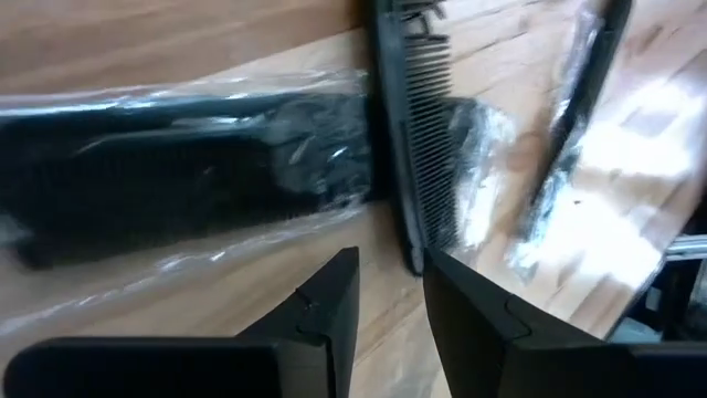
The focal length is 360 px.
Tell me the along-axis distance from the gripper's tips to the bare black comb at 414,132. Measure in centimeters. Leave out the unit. 0.6
